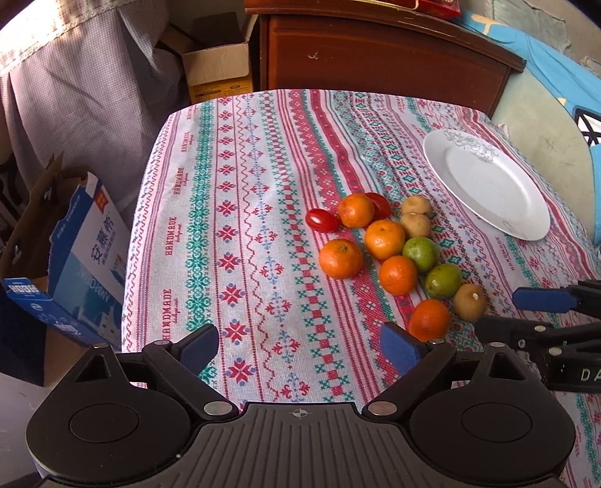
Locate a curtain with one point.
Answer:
(86, 83)

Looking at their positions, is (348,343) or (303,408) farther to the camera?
(348,343)

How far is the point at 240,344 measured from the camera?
180 mm

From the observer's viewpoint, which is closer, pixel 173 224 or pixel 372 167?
pixel 173 224

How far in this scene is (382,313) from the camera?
0.201 metres

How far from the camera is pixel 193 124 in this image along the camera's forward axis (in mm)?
317

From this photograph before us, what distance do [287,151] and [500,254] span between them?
0.256m

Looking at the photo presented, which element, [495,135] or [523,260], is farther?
[495,135]

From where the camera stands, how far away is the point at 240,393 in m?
0.159

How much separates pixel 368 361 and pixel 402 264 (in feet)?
0.238

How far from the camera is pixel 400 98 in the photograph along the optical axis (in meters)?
0.380

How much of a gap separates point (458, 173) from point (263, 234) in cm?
25.3

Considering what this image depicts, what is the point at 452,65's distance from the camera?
338 millimetres

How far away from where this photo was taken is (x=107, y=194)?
42.0 centimetres

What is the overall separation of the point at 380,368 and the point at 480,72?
518 mm

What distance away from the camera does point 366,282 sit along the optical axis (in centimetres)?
21.5

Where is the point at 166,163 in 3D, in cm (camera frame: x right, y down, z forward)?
(-15.3, -10.9, 27.7)

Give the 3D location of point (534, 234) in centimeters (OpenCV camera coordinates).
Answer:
(27.6, -3.0, 24.7)
